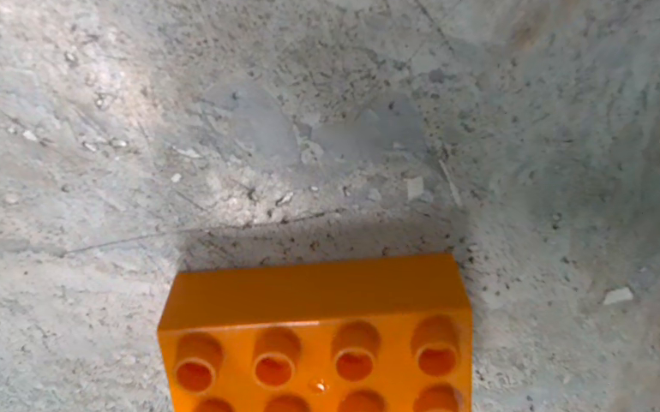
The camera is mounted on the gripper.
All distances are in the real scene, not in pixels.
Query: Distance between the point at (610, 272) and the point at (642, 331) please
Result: It's about 0.018 metres.
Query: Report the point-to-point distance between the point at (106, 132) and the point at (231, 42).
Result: I get 0.033 metres.
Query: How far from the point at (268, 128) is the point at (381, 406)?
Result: The distance is about 0.060 metres.
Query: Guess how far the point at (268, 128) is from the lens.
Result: The depth is 0.120 metres.
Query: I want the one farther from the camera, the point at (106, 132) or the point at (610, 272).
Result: My answer is the point at (610, 272).
